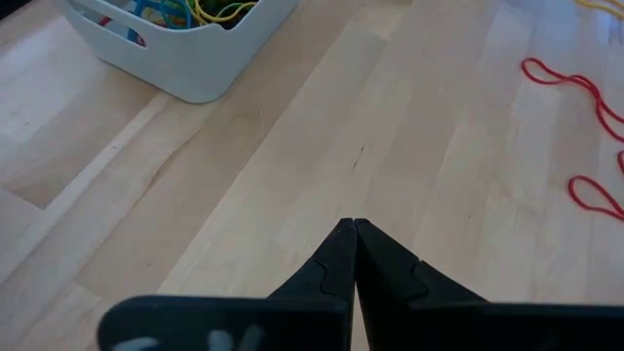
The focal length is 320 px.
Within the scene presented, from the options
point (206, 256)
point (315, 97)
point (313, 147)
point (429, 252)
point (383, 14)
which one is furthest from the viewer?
point (383, 14)

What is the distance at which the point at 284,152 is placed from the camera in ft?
0.825

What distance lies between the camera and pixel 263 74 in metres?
0.280

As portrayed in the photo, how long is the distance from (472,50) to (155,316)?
38.8cm

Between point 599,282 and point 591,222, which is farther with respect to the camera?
point 591,222

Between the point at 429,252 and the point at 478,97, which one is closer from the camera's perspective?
the point at 429,252

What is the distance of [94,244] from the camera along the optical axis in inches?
7.97

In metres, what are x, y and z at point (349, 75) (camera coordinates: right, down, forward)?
(0.032, -0.097, 0.295)

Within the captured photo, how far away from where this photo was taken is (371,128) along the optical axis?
0.275 m

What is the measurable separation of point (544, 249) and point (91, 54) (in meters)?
0.406

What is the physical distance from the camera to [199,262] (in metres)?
0.208

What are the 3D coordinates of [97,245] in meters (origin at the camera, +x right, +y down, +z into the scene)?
(-0.141, 0.043, 0.203)

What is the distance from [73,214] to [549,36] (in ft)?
1.661

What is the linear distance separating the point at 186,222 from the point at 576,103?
1.303 ft

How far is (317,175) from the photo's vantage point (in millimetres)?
248

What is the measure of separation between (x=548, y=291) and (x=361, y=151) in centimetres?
17.9

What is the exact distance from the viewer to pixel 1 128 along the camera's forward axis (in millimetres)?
224

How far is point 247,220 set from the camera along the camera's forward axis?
22.5 cm

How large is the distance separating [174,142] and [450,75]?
10.54 inches

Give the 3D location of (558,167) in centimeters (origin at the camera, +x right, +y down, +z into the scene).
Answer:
(22.6, -1.1, 29.0)

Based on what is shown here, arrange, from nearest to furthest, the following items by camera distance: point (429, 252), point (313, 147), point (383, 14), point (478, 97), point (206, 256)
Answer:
1. point (206, 256)
2. point (429, 252)
3. point (313, 147)
4. point (478, 97)
5. point (383, 14)

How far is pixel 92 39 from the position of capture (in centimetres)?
23.3

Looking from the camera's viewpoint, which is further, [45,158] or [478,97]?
[478,97]
